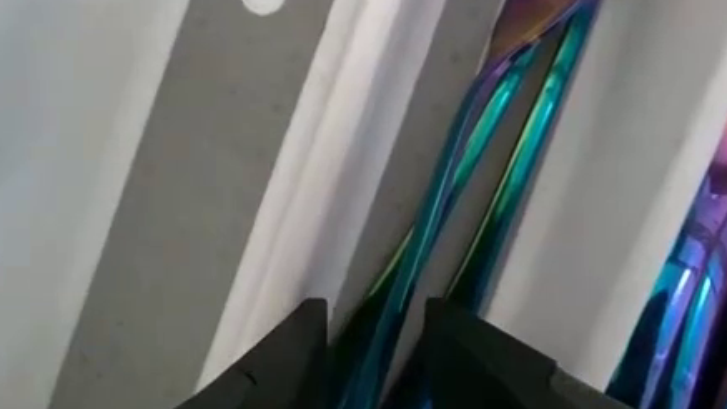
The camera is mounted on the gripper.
Question: What is the depth value of the surface at 438,235 (m)?
Answer: 0.126 meters

Question: How far does the surface at 170,383 lie from the point of view of this shot (m)?
Answer: 0.123 meters

Question: Report the depth value at the fork at 516,68. (in m)
Answer: 0.127 meters

Question: How far from the camera would you say the surface at 130,396 is (m)?
Answer: 0.123 meters

Question: Say the depth of the surface at 591,57. (in m)
Answer: 0.128 meters

